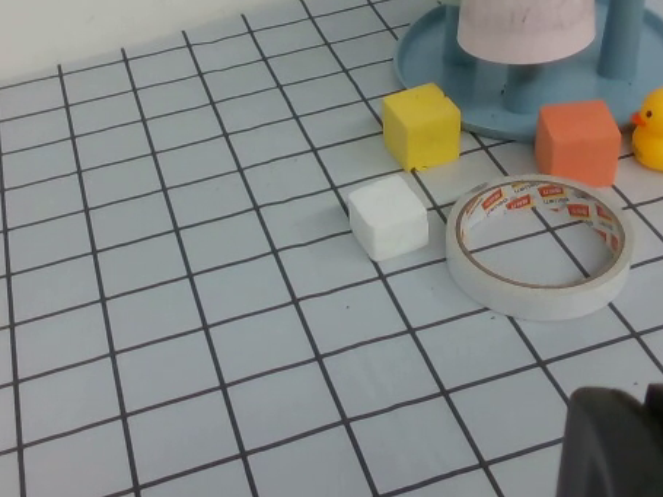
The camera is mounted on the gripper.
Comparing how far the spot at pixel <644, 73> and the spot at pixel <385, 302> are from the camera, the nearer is the spot at pixel <385, 302>.
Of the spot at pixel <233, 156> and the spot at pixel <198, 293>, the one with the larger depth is the spot at pixel <233, 156>.
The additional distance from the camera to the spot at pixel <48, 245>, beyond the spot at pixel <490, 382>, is 8.4cm.
